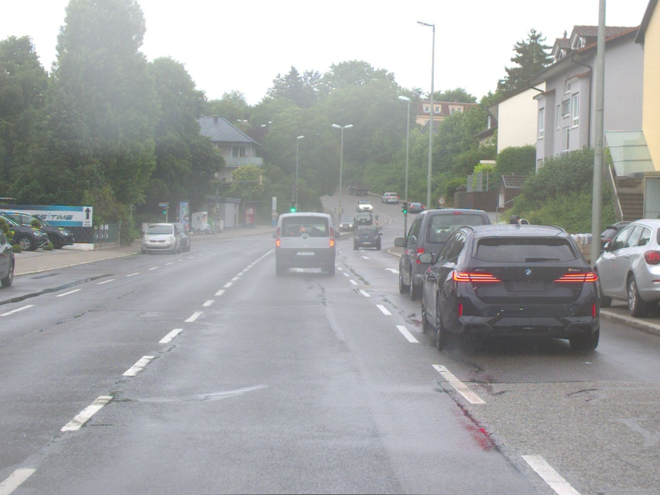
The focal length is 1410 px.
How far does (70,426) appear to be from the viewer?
10.8 m

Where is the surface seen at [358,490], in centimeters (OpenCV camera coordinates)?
(16, 140, 821)

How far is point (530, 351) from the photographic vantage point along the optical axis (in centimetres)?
1603

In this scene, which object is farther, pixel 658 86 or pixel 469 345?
pixel 658 86

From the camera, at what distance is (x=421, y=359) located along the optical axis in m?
16.1

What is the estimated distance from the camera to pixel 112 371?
15089 mm

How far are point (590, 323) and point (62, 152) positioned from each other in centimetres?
6018

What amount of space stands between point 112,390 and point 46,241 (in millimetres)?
49833

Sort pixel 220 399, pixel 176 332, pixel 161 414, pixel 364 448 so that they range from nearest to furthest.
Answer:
pixel 364 448, pixel 161 414, pixel 220 399, pixel 176 332

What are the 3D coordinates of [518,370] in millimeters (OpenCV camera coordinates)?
(2068, 1341, 15537)

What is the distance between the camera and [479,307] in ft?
51.6

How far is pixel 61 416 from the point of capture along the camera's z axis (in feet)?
36.9

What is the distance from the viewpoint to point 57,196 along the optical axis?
7251cm

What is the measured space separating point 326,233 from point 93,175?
116 feet

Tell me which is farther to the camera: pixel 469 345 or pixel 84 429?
pixel 469 345

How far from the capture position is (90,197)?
72.8 meters

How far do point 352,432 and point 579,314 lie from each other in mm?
5873

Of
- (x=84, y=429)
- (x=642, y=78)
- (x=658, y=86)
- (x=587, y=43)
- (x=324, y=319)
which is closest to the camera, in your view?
(x=84, y=429)

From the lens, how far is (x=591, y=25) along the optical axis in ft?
232

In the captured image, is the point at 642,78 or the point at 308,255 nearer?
the point at 308,255

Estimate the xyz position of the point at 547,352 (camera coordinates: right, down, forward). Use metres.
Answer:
(2.41, 1.15, 15.69)

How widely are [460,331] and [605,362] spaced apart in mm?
1635

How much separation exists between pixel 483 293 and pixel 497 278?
0.24 meters
